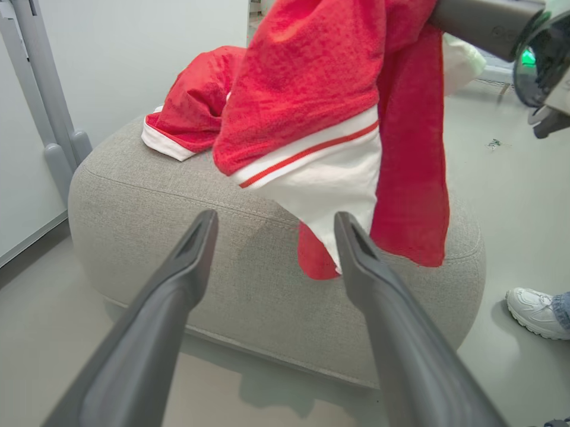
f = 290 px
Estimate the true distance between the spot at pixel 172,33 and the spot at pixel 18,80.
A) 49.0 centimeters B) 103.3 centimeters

A

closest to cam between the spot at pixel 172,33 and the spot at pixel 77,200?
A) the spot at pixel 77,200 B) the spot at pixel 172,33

A

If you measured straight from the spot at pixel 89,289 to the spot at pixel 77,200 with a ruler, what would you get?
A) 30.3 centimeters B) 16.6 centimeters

A

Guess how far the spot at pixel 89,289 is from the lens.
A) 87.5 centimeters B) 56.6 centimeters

B

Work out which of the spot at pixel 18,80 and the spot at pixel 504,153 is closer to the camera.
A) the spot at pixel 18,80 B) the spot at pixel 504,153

A

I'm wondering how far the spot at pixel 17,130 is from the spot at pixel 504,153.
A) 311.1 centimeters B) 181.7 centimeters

B

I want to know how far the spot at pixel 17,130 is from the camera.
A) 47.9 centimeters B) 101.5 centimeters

A

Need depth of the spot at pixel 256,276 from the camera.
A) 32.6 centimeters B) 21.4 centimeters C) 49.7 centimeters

A

